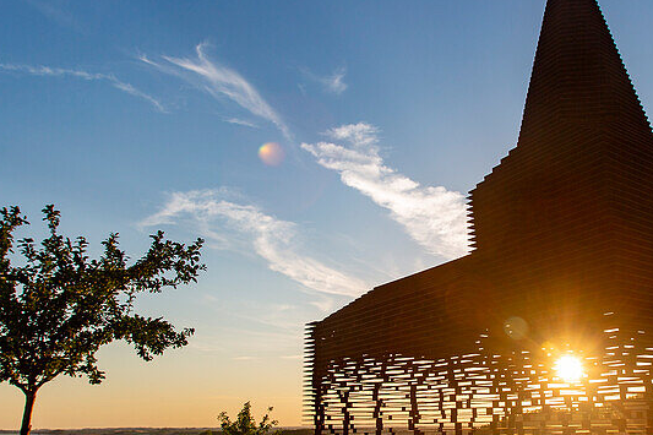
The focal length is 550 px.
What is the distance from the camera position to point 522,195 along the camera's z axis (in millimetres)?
11723

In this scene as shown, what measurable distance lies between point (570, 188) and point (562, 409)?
428cm

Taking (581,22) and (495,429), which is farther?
(581,22)

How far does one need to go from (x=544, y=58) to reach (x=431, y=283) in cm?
628

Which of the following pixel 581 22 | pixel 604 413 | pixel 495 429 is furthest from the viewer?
pixel 581 22

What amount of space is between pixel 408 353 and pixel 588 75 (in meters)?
7.71

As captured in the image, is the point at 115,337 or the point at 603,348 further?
the point at 115,337

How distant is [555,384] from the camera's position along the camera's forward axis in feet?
30.1

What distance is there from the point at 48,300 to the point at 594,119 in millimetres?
13155

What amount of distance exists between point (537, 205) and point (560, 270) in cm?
186

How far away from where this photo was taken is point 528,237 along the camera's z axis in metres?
10.9

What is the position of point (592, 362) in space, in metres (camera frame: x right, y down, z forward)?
(4.67, 2.51, 8.63)

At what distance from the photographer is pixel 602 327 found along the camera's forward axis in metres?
8.58

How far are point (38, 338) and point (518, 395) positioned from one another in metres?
11.3

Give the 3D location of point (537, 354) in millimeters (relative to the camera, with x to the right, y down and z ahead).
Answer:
(4015, 2589, 9583)

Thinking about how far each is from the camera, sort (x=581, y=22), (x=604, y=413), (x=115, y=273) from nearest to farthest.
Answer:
(x=604, y=413), (x=581, y=22), (x=115, y=273)

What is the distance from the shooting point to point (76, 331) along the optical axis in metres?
14.7

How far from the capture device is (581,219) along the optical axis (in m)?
9.53

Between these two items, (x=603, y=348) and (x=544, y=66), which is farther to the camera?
(x=544, y=66)

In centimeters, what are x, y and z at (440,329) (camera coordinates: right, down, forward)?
(266, 255, 1207)

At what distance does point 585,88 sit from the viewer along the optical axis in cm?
1161

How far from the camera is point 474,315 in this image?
11.3 metres

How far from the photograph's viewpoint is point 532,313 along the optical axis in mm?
10074
